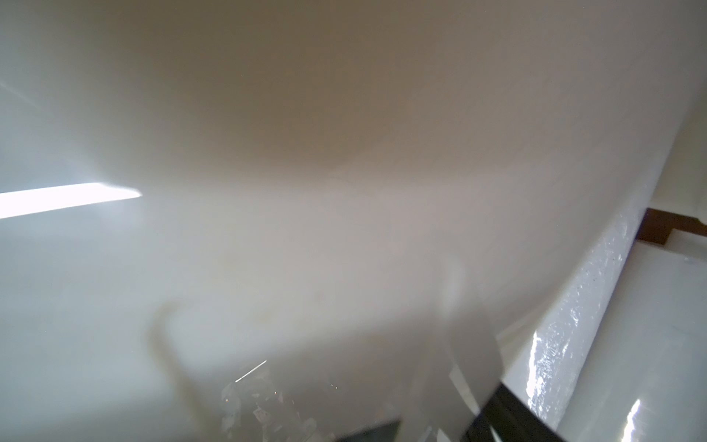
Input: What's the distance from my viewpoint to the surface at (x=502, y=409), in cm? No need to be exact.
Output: The depth is 7 cm.
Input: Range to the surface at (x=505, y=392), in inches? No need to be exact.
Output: Close to 3 in.
